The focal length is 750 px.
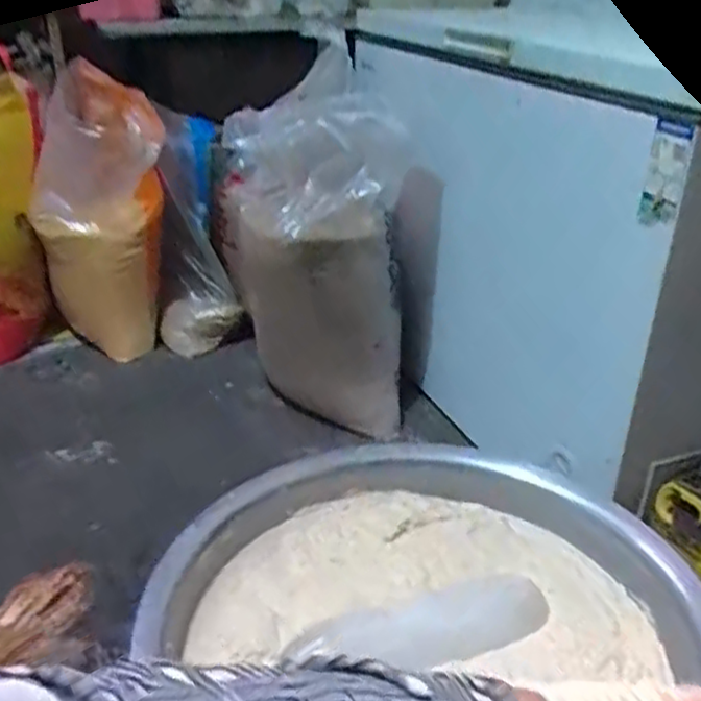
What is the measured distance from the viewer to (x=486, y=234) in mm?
1662

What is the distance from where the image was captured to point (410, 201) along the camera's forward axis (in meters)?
1.567

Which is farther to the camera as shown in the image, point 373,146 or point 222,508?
point 373,146

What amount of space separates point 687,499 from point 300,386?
81.2cm

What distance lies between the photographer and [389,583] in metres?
0.820

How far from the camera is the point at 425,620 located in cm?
77.9

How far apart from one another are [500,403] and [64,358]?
1.189 meters

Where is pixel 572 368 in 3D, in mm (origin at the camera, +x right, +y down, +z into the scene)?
(544, 45, 1837)

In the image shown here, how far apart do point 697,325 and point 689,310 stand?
0.125 feet

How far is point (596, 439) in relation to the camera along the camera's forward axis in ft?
6.070

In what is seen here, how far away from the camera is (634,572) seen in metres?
0.844

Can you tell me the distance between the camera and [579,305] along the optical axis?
178.2 cm

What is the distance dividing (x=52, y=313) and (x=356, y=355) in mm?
925

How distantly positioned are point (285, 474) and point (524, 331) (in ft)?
3.410

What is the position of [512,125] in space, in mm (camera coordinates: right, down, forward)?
(332, -460, 1531)

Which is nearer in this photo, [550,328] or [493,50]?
[493,50]

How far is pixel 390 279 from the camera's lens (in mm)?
1511

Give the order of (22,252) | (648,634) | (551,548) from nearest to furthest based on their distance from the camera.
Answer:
(648,634)
(551,548)
(22,252)

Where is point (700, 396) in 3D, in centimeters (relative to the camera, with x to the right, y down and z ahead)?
(55.4, 7.3, 118.5)

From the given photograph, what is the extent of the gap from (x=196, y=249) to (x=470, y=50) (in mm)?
882

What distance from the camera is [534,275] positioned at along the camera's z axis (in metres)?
1.744

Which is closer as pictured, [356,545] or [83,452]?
[356,545]

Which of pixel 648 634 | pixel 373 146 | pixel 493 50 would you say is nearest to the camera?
pixel 648 634
